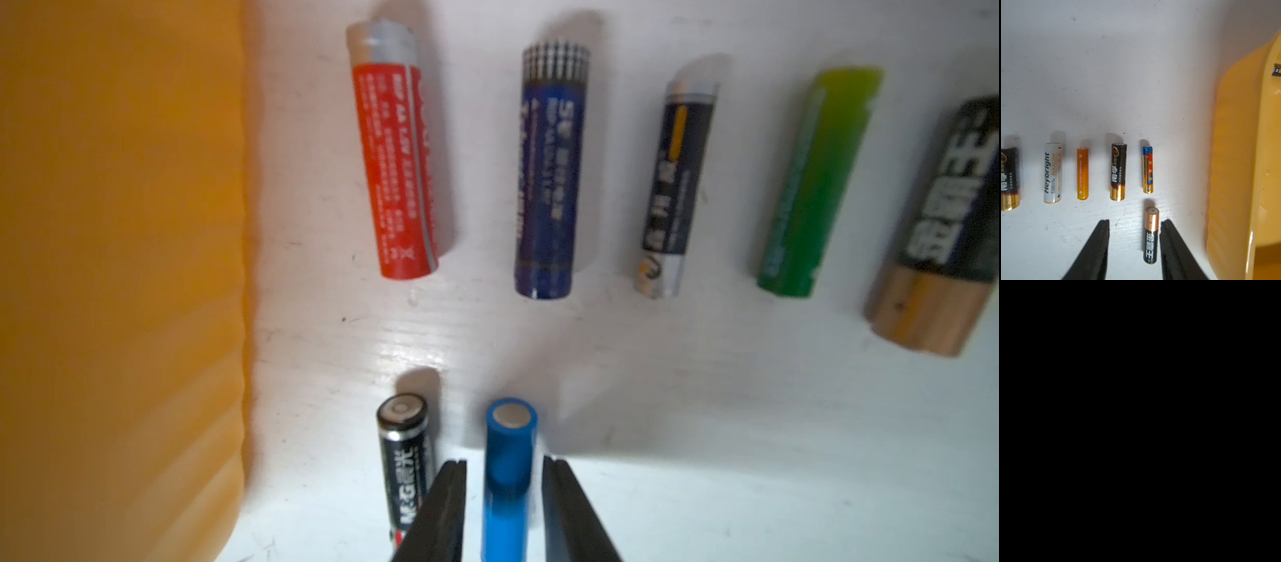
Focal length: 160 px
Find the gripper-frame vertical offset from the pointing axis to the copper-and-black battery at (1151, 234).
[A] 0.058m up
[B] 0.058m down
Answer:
B
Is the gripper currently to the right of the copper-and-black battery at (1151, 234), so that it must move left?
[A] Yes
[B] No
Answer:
B
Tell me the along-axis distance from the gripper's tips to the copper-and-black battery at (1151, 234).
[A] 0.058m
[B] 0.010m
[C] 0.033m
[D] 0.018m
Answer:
C
